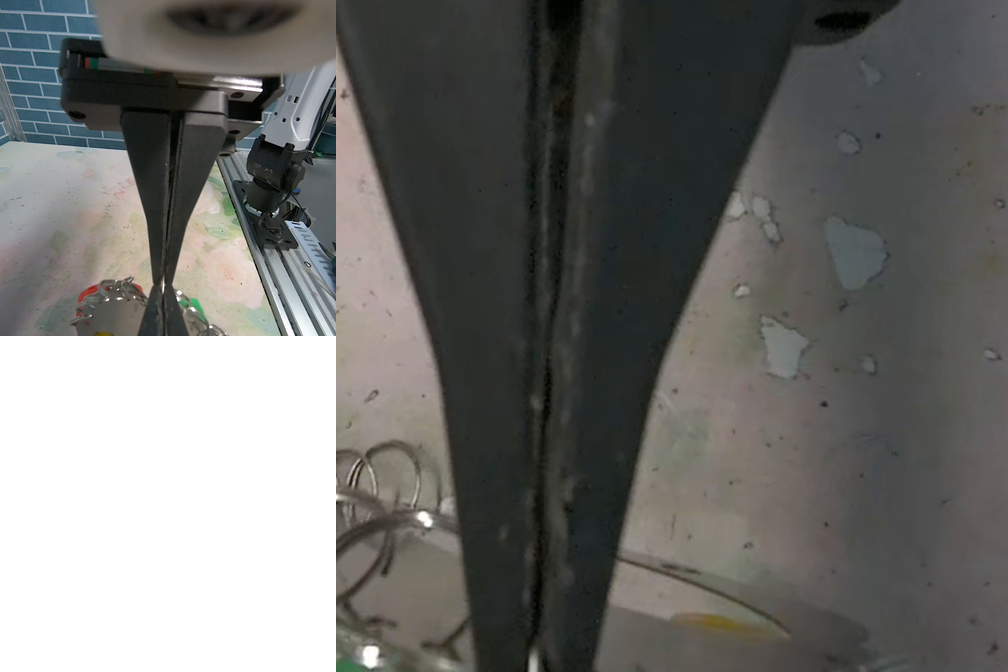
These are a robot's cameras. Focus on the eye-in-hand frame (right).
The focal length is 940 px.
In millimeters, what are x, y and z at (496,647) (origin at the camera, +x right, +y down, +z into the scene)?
(-17, 27, 89)

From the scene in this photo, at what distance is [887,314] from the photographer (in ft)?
0.96

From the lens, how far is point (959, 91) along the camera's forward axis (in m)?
0.31

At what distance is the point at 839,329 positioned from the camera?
0.29 metres

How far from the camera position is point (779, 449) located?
28.0 centimetres

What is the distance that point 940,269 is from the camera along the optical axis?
0.30m

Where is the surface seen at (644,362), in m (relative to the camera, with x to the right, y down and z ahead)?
(-0.003, 0.002, 0.089)

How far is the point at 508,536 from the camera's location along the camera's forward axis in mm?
82

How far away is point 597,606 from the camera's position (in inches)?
3.95

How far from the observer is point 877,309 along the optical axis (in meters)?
0.29

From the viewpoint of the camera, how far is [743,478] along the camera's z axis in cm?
27.7

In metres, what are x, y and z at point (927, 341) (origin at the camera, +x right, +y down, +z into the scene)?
(0.071, 0.000, 0.293)
